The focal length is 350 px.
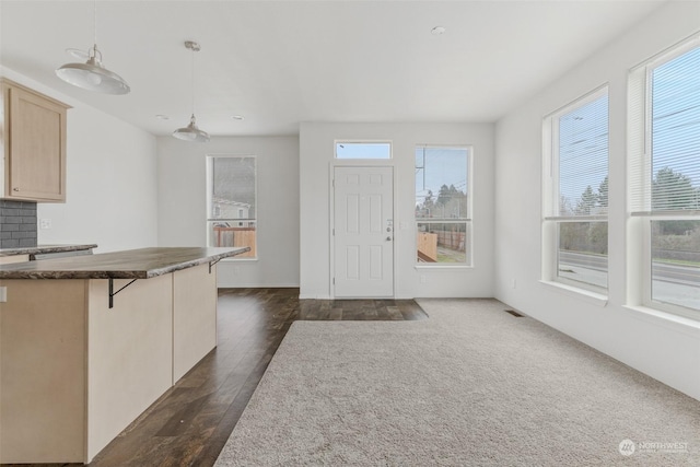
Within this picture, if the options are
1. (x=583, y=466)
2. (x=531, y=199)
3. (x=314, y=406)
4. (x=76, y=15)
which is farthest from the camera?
(x=531, y=199)

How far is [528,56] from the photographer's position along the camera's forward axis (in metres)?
3.28

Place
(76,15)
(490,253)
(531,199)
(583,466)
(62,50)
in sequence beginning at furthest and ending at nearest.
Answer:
(490,253), (531,199), (62,50), (76,15), (583,466)

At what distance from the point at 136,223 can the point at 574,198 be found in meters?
6.19

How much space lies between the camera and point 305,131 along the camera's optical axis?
17.6 ft

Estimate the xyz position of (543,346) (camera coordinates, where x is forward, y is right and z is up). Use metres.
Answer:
(3.29, 1.81, -1.06)

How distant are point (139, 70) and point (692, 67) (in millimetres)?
4657

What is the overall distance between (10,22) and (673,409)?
538 centimetres

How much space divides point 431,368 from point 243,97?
3713mm

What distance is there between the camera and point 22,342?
167cm

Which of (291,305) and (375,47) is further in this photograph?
(291,305)

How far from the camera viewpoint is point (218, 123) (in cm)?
541

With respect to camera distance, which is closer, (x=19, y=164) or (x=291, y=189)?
(x=19, y=164)

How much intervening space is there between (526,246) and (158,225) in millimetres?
6011

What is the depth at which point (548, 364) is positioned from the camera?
284 cm

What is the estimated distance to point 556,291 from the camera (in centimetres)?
382

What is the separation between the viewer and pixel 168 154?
20.6 ft

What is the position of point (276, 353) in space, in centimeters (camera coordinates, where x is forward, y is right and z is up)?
(309, -65, -106)

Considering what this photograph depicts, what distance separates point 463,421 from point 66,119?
15.9 ft

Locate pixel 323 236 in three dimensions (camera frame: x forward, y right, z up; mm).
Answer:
(5379, -411, -50)

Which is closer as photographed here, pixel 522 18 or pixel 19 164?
pixel 522 18

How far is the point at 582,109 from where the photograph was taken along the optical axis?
11.6ft

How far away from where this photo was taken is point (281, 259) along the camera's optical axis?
631 cm
